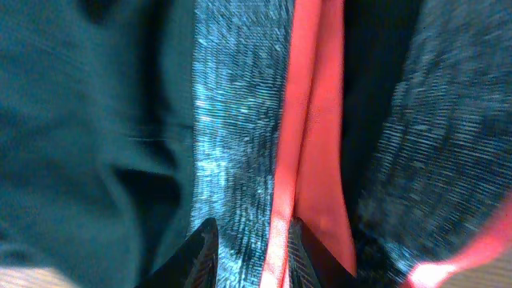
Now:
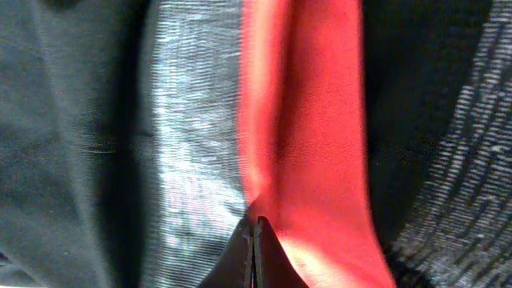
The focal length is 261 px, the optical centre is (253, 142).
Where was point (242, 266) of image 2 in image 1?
on the gripper
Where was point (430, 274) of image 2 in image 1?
[385, 244]
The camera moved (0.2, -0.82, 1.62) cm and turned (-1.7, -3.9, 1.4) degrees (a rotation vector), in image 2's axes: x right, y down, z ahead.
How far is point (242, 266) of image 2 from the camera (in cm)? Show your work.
Same point in image 1: it moves with the camera, so can't triangulate
Depth ≈ 6.1 cm
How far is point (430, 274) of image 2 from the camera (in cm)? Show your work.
Same point in image 1: (385, 244)
Lens distortion: small
With the camera's turn undone = (385, 244) rotated by (1.7, 3.9, -1.4) degrees = (409, 235)
Disparity in y = 235 - 274 = -39 px
Pixels from centre = 235 - 142 = 93 px
Depth = (focal length × move down - pixels from centre × move ahead) / disparity = (261 × (-0.82) - 93 × 1.62) / (-39) = (-214.02 - 150.66) / (-39) = -364.68 / (-39) = 9.4 cm
